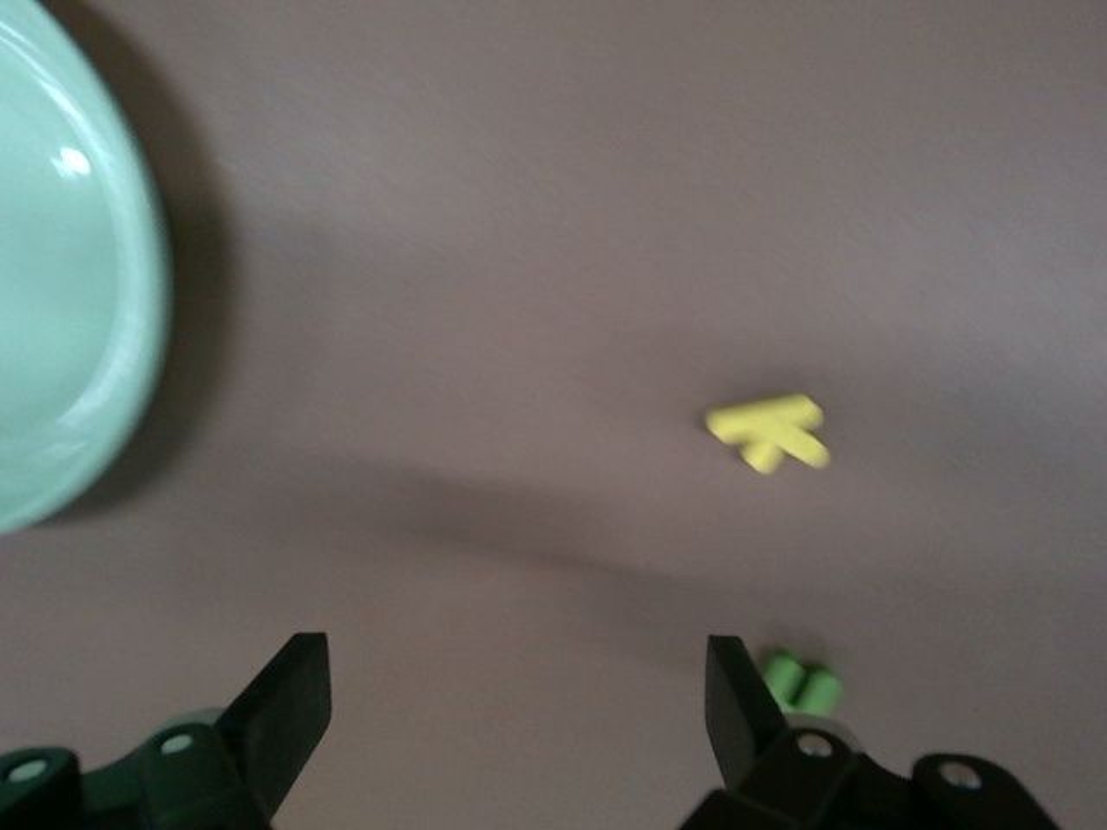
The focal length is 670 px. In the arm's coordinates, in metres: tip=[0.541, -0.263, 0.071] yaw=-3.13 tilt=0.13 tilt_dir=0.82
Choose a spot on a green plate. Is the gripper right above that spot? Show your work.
Green plate: pixel (82, 237)
Spot straight below the gripper: (549, 557)
Offset right in the image ~ -0.157 m
Offset up in the image ~ 0.114 m
Image right, in the arm's axes = (cos(yaw), sin(yaw)) = (cos(-3.13), sin(-3.13)) = (-1.000, -0.012)
Image up, in the arm's axes = (-sin(yaw), cos(yaw)) = (0.012, -1.000)
Move = offset right * image right + offset up * image up = -0.157 * (-1.000, -0.012) + 0.114 * (0.012, -1.000) = (0.158, -0.112) m
Goal = tip + move = (0.541, -0.263) + (0.158, -0.112) = (0.699, -0.375) m
Length of the move = sqrt(0.158**2 + (-0.112)**2) = 0.194 m
Lined up (within 0.02 m)? 0.194 >= 0.02, so no
